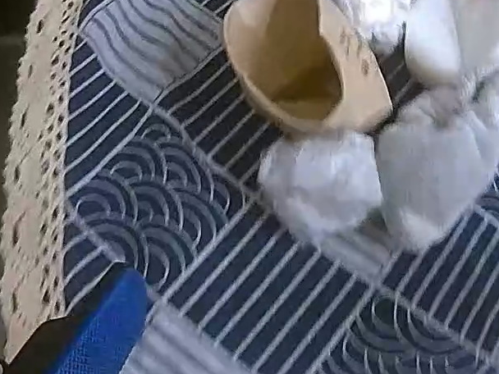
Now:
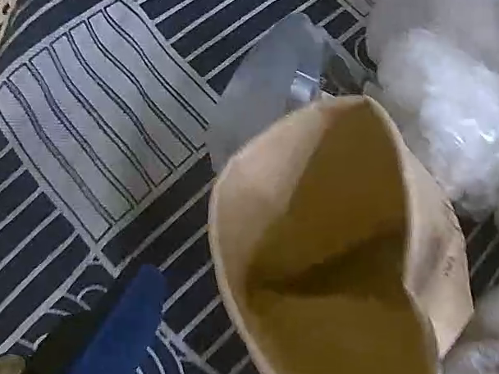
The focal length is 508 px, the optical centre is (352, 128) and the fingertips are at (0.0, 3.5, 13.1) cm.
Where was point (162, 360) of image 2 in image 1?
[197, 170]
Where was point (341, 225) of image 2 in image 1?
[296, 46]
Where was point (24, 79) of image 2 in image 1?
[101, 18]
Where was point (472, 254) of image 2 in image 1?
[391, 82]
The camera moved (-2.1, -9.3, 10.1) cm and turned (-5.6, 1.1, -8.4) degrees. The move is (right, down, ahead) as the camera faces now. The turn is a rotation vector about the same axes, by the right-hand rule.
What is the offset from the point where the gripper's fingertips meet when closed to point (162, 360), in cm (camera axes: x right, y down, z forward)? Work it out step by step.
Match in image 1: (197, 170)
Lens distortion: too large to triangulate
Depth ≈ 15.0 cm
Right of the camera ≈ -6.4 cm
Down from the camera ≈ 7.8 cm
From the fingertips = (right, down, depth) − fingertips = (-6.4, 7.8, 15.0) − (0.0, 3.5, 13.1) = (-6.4, 4.3, 1.9) cm
Between the fingers? no
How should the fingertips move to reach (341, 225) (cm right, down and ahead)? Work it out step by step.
Match in image 1: (296, 46)
Lens distortion: small
Corrected for the turn = (296, 46) rotated by (5.6, -1.1, 8.4) degrees = (301, -14)
Disparity in y = -14 − 225 = -239 px
Pixels from centre = -14 − 128 = -142 px
Depth = (focal length × move down − pixels from centre × move ahead) / disparity = (508 × (-9.3) − (-142) × 10.1) / (-239) = (-4724.4 − (-1434.2)) / (-239) = -3290.2 / (-239) = 13.8 cm
Right of the camera = (x − centre x) × depth / focal length = (341 − 352) × 13.8 / 508 = -0.3 cm
Down from the camera = (y − centre y) × depth / focal length = (225 − 128) × 13.8 / 508 = 2.6 cm
From the fingertips = (right, down, depth) − fingertips = (-0.3, 2.6, 13.8) − (0.0, 3.5, 13.1) = (-0.3, -0.9, 0.7) cm
Between the fingers? maybe
